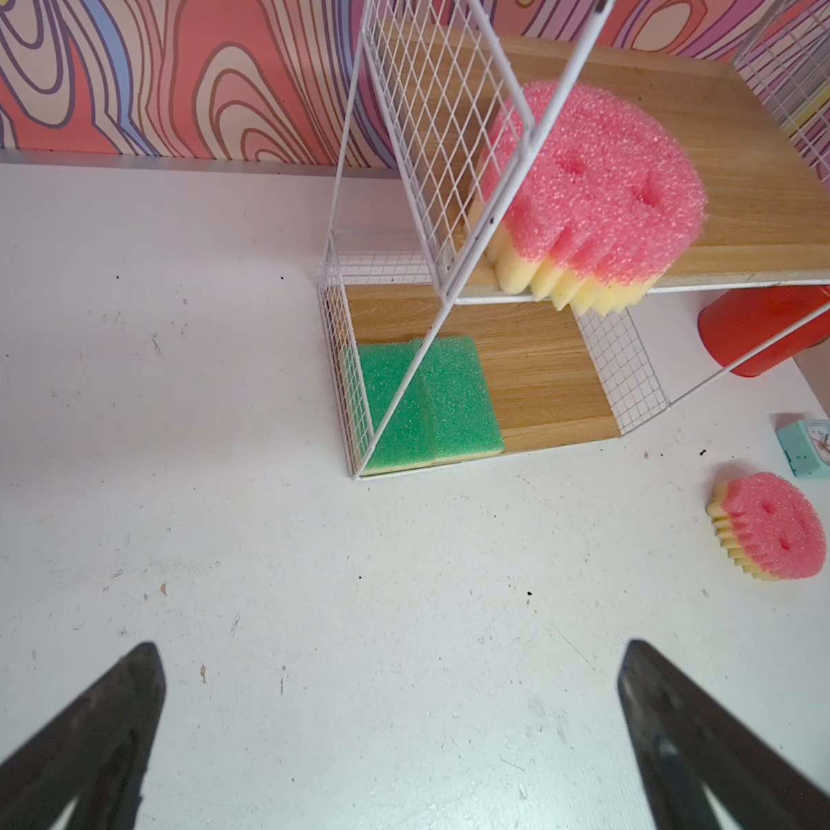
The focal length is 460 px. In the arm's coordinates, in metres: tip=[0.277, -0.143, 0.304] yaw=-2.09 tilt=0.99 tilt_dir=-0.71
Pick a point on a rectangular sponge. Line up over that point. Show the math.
Rectangular sponge: pixel (443, 427)
Spot straight below the gripper: (283, 672)
Error right in the picture: about 0.120 m
Error up in the picture: about 0.183 m
Picture right, in the arm's axes = (cos(yaw), sin(yaw)) = (cos(-2.09), sin(-2.09)) = (-0.496, -0.868)
Picture up, in the arm's axes = (-sin(yaw), cos(yaw)) = (0.868, -0.496)
Move = error right * picture right + error up * picture up = 0.120 * (-0.496, -0.868) + 0.183 * (0.868, -0.496) = (0.099, -0.195) m
New position = tip + move = (0.277, -0.143) + (0.099, -0.195) = (0.376, -0.338) m
Distance to move = sqrt(0.099^2 + (-0.195)^2) = 0.219 m
Lined up to begin with (within 0.02 m)? 0.219 >= 0.02, so no
